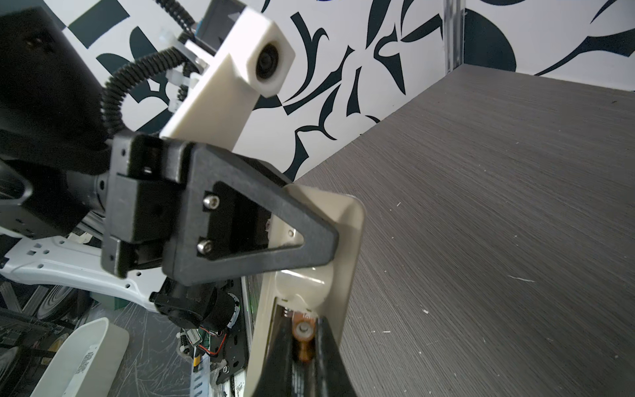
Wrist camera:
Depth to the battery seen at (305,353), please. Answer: around 3.2 inches
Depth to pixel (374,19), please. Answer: around 20.8 inches
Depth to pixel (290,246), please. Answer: around 4.2 inches
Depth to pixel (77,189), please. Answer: around 6.0 inches
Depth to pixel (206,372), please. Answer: around 15.0 inches
